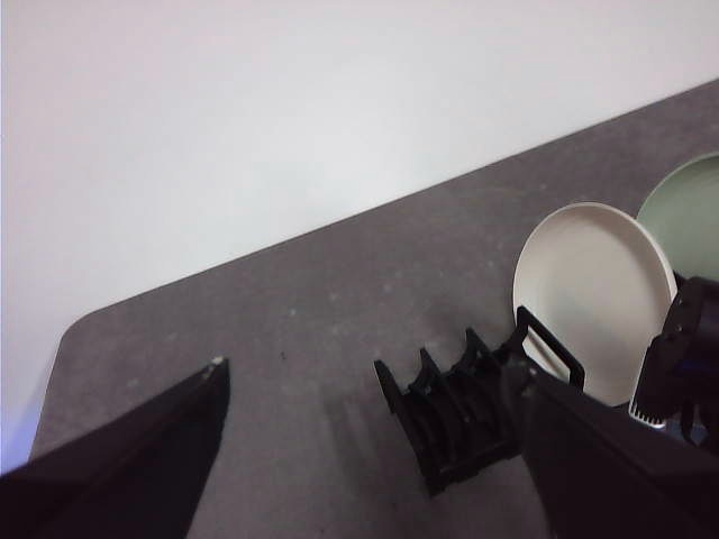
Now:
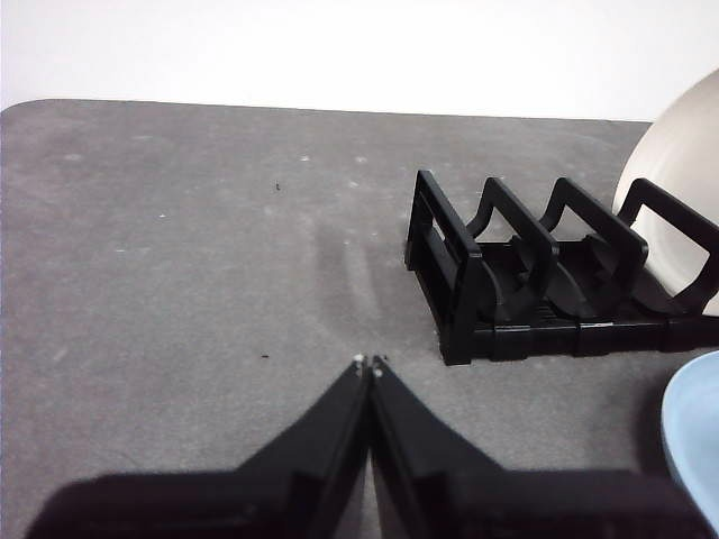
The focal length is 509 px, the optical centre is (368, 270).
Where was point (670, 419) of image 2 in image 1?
hidden
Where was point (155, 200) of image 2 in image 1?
hidden
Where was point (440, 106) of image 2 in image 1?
[379, 197]
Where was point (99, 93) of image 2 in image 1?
[118, 295]
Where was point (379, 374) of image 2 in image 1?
on the gripper
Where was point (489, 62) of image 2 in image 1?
[403, 154]
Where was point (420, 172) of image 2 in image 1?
[375, 360]
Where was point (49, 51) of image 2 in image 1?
[70, 282]
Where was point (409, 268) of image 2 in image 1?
[392, 411]
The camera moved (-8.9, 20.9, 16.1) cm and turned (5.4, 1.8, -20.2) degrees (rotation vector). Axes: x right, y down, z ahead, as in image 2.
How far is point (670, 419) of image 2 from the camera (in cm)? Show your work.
Match in image 1: hidden, so can't triangulate
Estimated depth ~ 26.1 cm
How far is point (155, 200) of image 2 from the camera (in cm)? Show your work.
Match in image 1: hidden, so can't triangulate
Estimated depth ~ 45.5 cm
